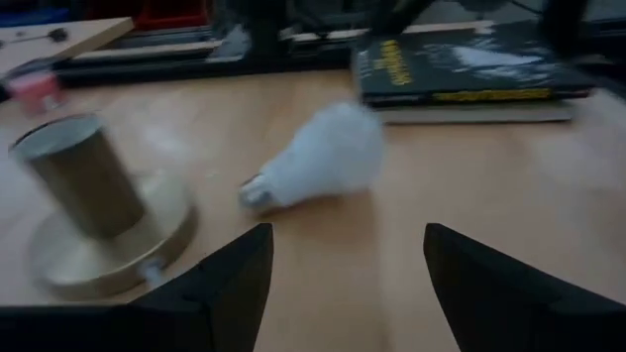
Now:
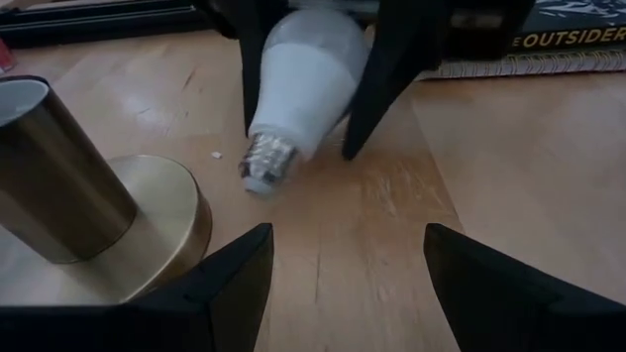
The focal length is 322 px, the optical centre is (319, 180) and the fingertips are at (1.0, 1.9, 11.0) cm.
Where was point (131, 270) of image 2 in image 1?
[137, 246]
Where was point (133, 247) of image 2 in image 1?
[140, 232]
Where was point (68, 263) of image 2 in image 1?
[96, 239]
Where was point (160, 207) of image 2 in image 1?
[161, 209]
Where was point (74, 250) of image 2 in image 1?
[103, 230]
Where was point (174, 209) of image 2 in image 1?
[170, 211]
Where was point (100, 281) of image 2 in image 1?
[116, 252]
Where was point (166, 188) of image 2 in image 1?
[168, 197]
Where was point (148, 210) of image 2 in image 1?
[152, 210]
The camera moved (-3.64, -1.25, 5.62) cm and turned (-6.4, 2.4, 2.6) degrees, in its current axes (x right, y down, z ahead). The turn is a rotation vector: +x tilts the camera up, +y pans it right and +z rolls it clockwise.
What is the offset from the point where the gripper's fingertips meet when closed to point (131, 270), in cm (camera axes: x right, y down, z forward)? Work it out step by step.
In image 1: (137, 246)
Lens distortion: small
Corrected for the turn = (137, 246) rotated by (6.4, -2.4, -2.6) degrees = (125, 219)
Parallax in y = 219 - 270 = -51 px
Pixels from centre = 219 - 180 = 39 px
Depth = (focal length * move down - pixels from centre * move ahead) / parallax = (322 * (-1.25) - 39 * 5.62) / (-51) = (-402.5 - 219.18) / (-51) = -621.68 / (-51) = 12.2 cm
Right of the camera = (x - centre x) * depth / focal length = (131 - 319) * 12.2 / 322 = -7.1 cm
Down from the camera = (y - centre y) * depth / focal length = (270 - 180) * 12.2 / 322 = 3.4 cm
From the fingertips = (right, down, depth) - fingertips = (-7.1, 3.4, 12.2) - (1.0, 1.9, 11.0) = (-8.1, 1.5, 1.2) cm
Would closing now pinch that exact spot? no
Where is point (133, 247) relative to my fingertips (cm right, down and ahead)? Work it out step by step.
In image 1: (140, 232)
Lens distortion: small
Corrected for the turn = (140, 232) rotated by (6.4, -2.4, -2.6) degrees = (126, 205)
Parallax in y = 205 - 247 = -42 px
Pixels from centre = 205 - 180 = 25 px
Depth = (focal length * move down - pixels from centre * move ahead) / parallax = (322 * (-1.25) - 25 * 5.62) / (-42) = (-402.5 - 140.5) / (-42) = -543 / (-42) = 12.9 cm
Right of the camera = (x - centre x) * depth / focal length = (133 - 319) * 12.9 / 322 = -7.5 cm
Down from the camera = (y - centre y) * depth / focal length = (247 - 180) * 12.9 / 322 = 2.7 cm
From the fingertips = (right, down, depth) - fingertips = (-7.5, 2.7, 12.9) - (1.0, 1.9, 11.0) = (-8.5, 0.8, 1.9) cm
Would closing now pinch that exact spot? no
